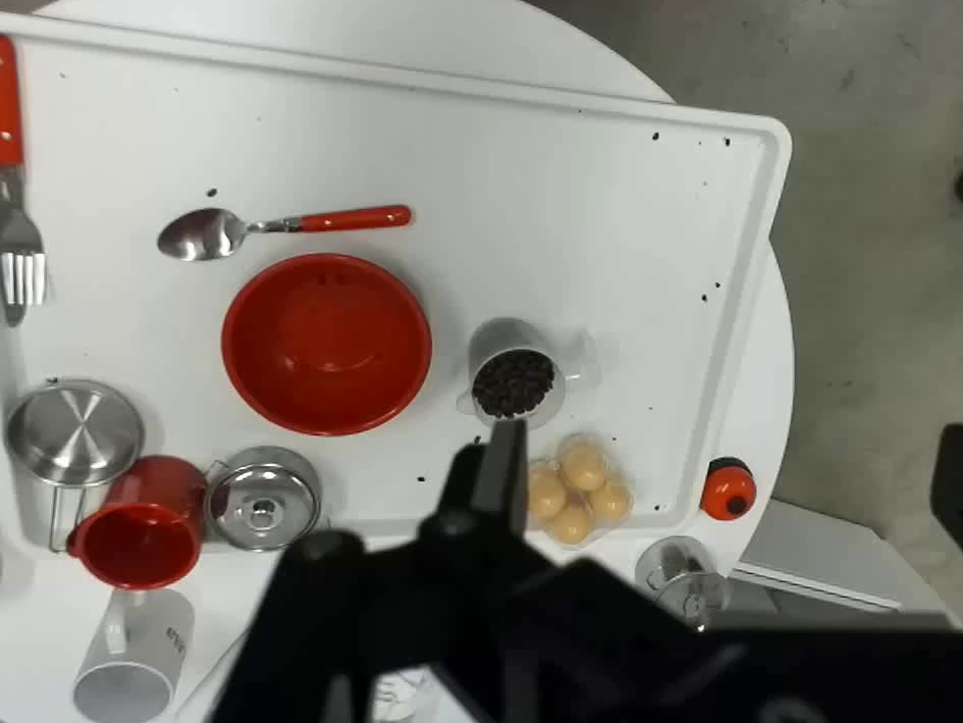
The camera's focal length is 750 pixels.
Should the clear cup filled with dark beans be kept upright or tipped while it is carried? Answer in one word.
Upright
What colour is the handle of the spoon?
The spoon's handle is red.
For my lab report, what is the width of the red bowl at [326, 345]? Tell me briefly.
Edge to edge, the red bowl at [326, 345] spans 16.5 centimetres.
Find the distance between the red bowl at [326, 345] and the camera. Use a full sentence.
The distance between the lens and the red bowl at [326, 345] is 64.8 centimetres.
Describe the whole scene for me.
A large white tray sits on a round white table, holding kitchen items such as a bowl, cutlery, small metal pots and a clear cup of dark beans. Small dark bits are scattered over the tray, and some cups and other items stand near its edge. Part of a black gripper shows at the bottom, and a grey floor is visible on the right.
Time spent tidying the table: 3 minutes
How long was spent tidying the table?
Tidying the table took 3 minutes.
How far apart, point to point, are the spoon at [286, 224] and the fork at [7, 140]? Use a full sentence.
distance from the spoon at [286, 224] to the fork at [7, 140] is roughly 19.0 centimetres
